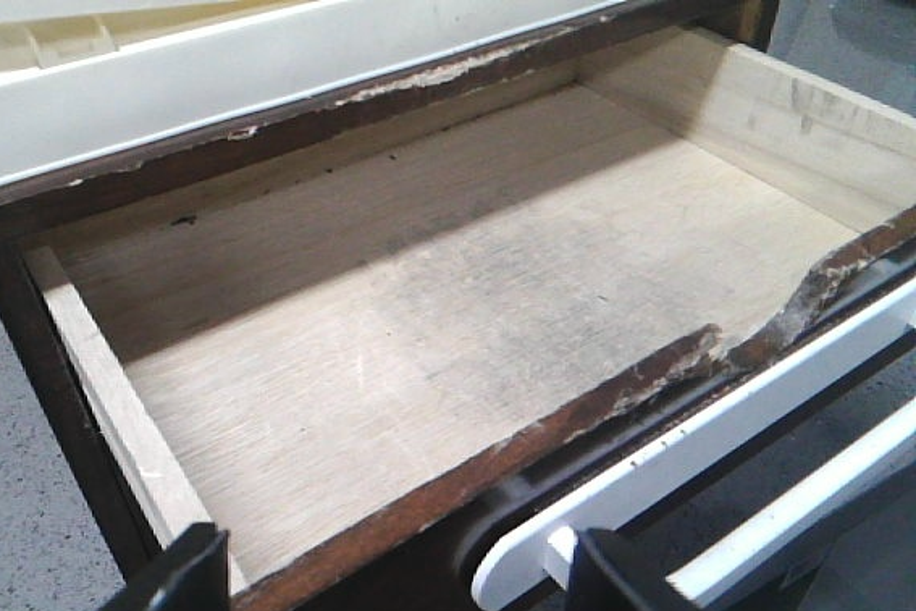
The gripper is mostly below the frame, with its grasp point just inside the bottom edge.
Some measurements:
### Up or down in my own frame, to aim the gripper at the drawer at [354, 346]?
down

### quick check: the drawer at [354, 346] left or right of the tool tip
left

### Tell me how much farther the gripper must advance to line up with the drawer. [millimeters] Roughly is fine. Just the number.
190

